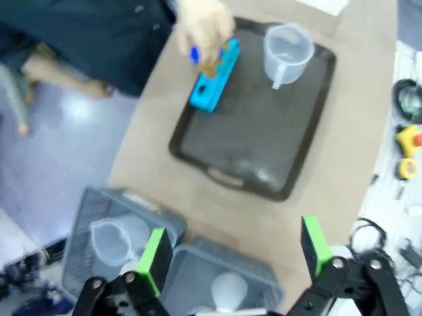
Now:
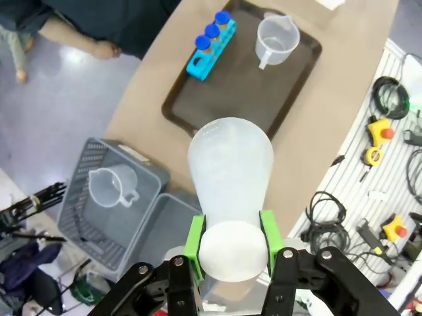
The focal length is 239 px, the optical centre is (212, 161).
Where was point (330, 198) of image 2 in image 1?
[368, 224]
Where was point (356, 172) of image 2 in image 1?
[392, 189]
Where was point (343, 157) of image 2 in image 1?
[377, 175]
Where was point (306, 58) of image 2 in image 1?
[322, 71]
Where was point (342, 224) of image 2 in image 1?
[384, 249]
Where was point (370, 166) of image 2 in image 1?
[406, 180]
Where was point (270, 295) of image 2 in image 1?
on the gripper
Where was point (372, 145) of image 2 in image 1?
[404, 156]
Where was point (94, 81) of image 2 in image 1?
[99, 131]
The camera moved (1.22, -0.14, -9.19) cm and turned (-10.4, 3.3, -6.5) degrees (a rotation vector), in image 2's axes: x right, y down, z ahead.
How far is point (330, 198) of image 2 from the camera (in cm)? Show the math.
Same point in image 1: (368, 224)
Lens distortion: too large to triangulate
Depth ≈ 73.6 cm
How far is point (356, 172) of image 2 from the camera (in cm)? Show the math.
Same point in image 1: (392, 189)
Lens distortion: too large to triangulate
Depth ≈ 72.3 cm
